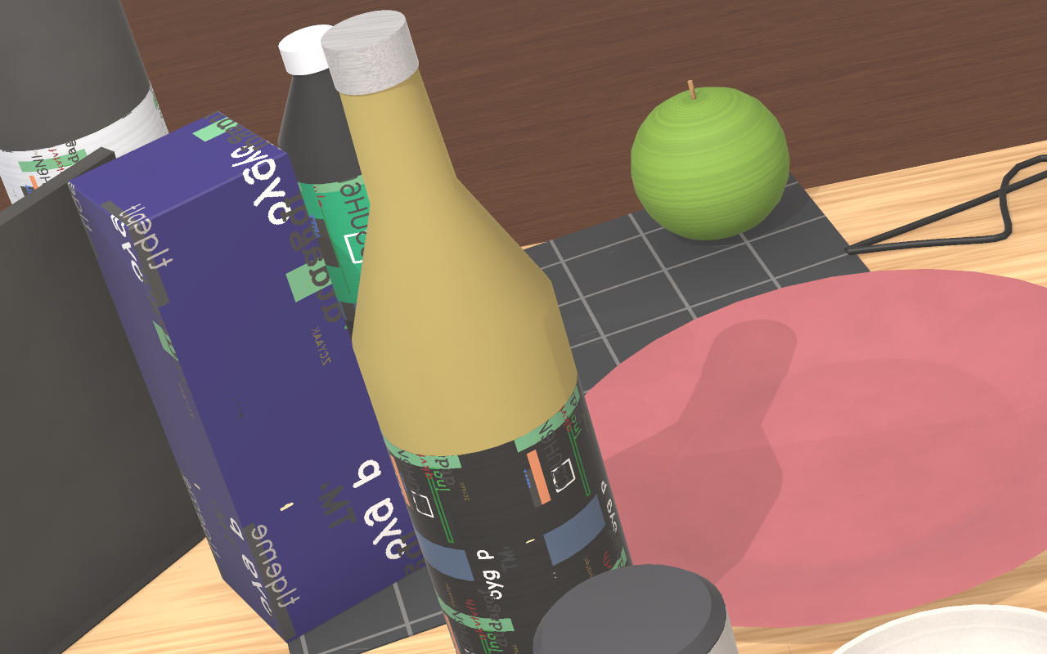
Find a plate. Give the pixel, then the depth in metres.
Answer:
(838,444), 1.062 metres

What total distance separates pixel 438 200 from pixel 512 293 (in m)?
0.043

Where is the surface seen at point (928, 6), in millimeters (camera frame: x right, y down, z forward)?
(575, -456, 3402)

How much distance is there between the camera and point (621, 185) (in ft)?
10.391

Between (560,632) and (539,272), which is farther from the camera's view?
(539,272)

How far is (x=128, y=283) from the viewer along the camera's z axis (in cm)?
98.8

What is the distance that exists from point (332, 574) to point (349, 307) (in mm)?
234

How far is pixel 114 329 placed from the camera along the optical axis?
1049mm

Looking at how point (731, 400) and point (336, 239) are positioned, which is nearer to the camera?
point (731, 400)

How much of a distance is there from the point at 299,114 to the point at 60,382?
23.0cm

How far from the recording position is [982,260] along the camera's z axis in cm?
117.5

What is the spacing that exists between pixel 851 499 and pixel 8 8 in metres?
0.466

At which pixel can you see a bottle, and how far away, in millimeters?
(466,367), 838 millimeters

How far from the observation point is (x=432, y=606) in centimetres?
104.2

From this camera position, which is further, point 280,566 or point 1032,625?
point 280,566

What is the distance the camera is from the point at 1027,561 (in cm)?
96.6

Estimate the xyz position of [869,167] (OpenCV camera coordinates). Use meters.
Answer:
(0.437, -0.201, 3.032)

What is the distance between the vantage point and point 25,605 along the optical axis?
1057 millimetres

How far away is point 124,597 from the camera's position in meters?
1.105
